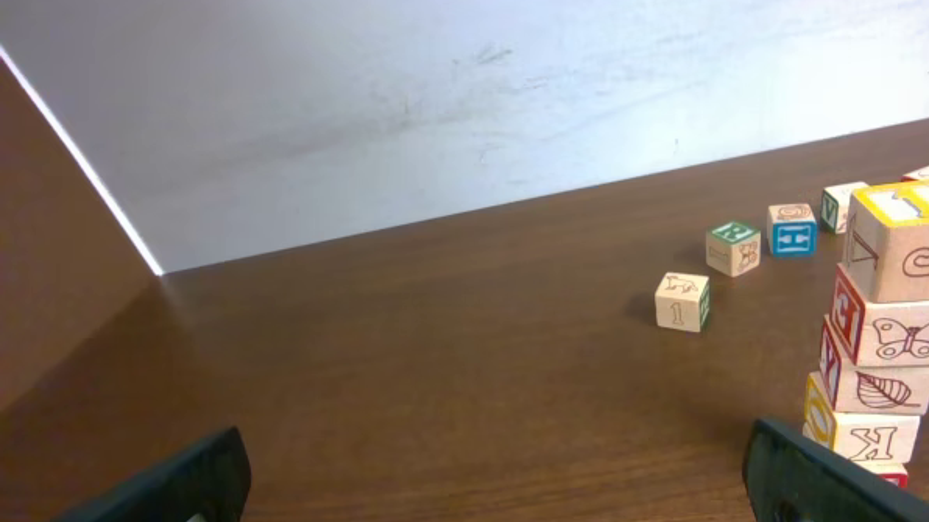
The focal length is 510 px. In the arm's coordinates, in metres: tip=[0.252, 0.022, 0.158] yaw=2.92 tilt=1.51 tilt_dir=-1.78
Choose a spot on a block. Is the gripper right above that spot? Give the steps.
Block: at (920, 232)
Where the gripper would land: below the image
Gap right in the image ≈ 0.131 m
Gap up in the image ≈ 0.076 m
Image right, in the arm's axes = (cos(yaw), sin(yaw)) = (cos(2.92), sin(2.92)) = (-0.976, 0.220)
Image up, in the arm's axes = (-sin(yaw), cos(yaw)) = (-0.220, -0.976)
Move = gap right × image right + gap up × image up = 0.131 × (-0.976, 0.220) + 0.076 × (-0.220, -0.976) = (-0.145, -0.045) m
New position = tip + move = (0.252, 0.022) + (-0.145, -0.045) = (0.107, -0.023) m
Length of the move = √((-0.145)² + (-0.045)²) = 0.152 m
Lined up (within 0.02 m)? 0.152 ≥ 0.02, so no
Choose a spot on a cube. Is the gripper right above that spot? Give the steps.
Cube: at (683, 290)
Where the gripper would land: below the image
Gap right in the image ≈ 0.099 m
Gap up in the image ≈ 0.233 m
Image right, in the arm's axes = (cos(yaw), sin(yaw)) = (cos(2.92), sin(2.92)) = (-0.976, 0.220)
Image up, in the arm's axes = (-sin(yaw), cos(yaw)) = (-0.220, -0.976)
Move = gap right × image right + gap up × image up = 0.099 × (-0.976, 0.220) + 0.233 × (-0.220, -0.976) = (-0.148, -0.206) m
New position = tip + move = (0.252, 0.022) + (-0.148, -0.206) = (0.104, -0.184) m
Length of the move = √((-0.148)² + (-0.206)²) = 0.254 m
Lined up (within 0.02 m)? 0.254 ≥ 0.02, so no
